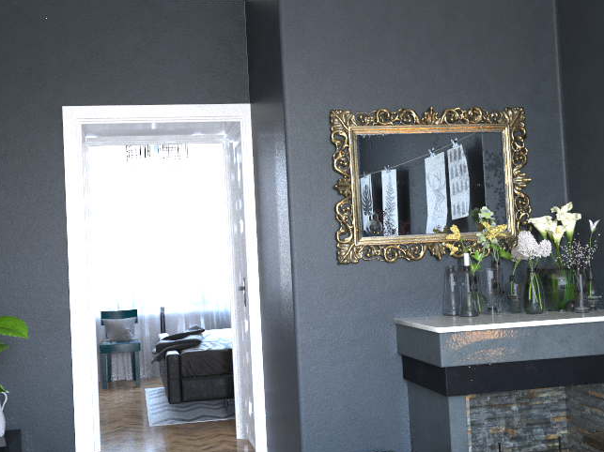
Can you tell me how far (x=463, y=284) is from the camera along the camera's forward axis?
407 cm

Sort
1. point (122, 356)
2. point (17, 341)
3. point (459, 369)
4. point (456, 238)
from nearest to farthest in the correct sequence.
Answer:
point (459, 369) → point (456, 238) → point (17, 341) → point (122, 356)

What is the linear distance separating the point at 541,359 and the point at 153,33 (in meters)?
3.03

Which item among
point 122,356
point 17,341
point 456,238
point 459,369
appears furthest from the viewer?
point 122,356

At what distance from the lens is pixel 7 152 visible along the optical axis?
16.2ft

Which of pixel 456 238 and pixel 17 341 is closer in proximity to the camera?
pixel 456 238

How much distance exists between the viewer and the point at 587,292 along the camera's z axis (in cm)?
395

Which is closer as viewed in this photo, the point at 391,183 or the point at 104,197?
the point at 391,183

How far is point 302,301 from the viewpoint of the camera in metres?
4.10

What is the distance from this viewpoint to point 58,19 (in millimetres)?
5027

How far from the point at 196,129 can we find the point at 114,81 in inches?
35.0

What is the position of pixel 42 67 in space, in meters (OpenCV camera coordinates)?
(-1.56, -0.96, 4.99)

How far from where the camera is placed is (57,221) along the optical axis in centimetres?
497

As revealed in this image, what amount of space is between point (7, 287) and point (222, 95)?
5.70ft

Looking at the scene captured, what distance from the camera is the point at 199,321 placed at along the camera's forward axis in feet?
31.4

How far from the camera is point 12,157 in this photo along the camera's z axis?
4935 mm

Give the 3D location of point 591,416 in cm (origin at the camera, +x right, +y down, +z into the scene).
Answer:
(141, 93, 407)

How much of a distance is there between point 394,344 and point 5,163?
2.54 meters

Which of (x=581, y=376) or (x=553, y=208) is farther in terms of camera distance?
(x=553, y=208)

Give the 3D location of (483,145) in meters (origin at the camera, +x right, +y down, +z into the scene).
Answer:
(0.93, -0.41, 4.30)

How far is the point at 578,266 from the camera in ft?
13.1

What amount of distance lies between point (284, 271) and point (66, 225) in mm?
1505

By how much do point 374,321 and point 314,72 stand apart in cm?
128
